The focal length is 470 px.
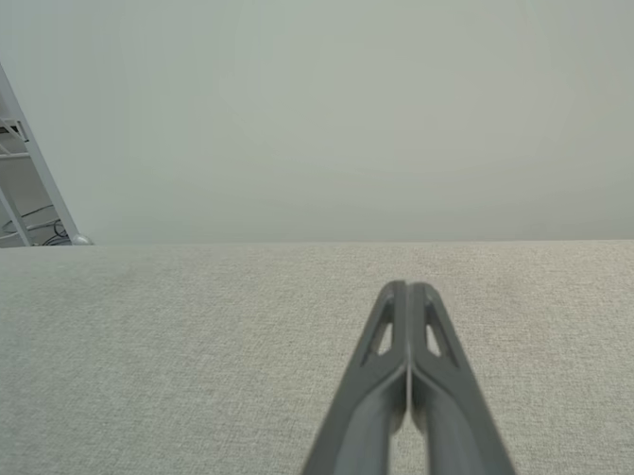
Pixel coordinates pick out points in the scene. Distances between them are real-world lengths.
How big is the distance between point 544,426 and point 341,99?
49.8cm

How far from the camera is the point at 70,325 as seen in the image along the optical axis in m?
0.410

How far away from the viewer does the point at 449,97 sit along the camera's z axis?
1.910 ft

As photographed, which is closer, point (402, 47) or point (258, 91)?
point (402, 47)

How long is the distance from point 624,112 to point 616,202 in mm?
123

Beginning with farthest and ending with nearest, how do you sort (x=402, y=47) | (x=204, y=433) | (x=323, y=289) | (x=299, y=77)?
(x=299, y=77)
(x=402, y=47)
(x=323, y=289)
(x=204, y=433)

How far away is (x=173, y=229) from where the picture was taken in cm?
84.3

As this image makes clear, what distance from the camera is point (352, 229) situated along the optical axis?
0.725 meters

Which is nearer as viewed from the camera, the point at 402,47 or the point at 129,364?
the point at 129,364

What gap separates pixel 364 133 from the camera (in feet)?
2.113

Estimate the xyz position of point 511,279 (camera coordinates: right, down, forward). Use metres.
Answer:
(0.163, 0.036, 0.368)

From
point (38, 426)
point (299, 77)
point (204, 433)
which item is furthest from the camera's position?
point (299, 77)

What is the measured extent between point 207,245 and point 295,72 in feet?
0.869

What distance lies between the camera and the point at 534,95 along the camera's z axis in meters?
0.547

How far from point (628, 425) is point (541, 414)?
0.152ft

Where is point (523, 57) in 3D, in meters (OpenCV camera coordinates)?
(0.248, -0.219, 0.531)

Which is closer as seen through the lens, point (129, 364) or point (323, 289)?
point (129, 364)

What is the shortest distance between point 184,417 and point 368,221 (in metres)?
0.466

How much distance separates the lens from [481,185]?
62.4 centimetres

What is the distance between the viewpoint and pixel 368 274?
412mm

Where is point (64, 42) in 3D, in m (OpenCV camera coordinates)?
(-0.356, -0.279, 0.722)

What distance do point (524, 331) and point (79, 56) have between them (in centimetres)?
72.0

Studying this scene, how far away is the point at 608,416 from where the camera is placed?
232 millimetres
